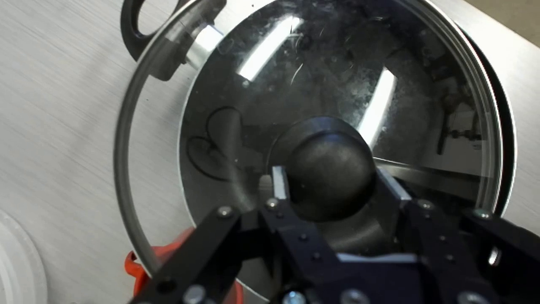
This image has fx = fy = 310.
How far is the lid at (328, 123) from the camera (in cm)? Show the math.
True span ≈ 23.8 cm
Endpoints: (116, 141), (497, 110)
Span in the image = √((497 - 116)² + (141 - 110)²) = 382 px
Depth = focal length · true span / span in the image = 310 · 23.8 / 382 = 19.3 cm
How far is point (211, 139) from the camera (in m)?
0.200
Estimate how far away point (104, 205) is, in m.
0.341
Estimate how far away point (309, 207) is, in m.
0.155
